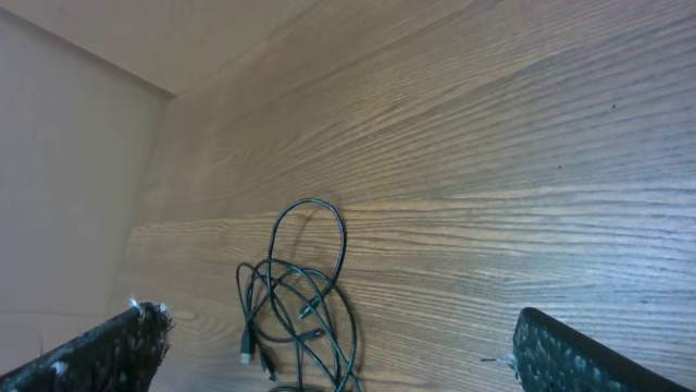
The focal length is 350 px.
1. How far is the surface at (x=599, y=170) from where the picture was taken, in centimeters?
The depth is 25.7cm.
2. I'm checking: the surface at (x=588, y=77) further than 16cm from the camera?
Yep.
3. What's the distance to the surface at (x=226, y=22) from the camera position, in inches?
Roughly 27.2in from the viewpoint.
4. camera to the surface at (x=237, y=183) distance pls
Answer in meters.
I'd estimate 0.616m.
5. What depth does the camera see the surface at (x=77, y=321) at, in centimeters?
I'd estimate 85.6cm.
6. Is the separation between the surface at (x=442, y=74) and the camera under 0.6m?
Yep.
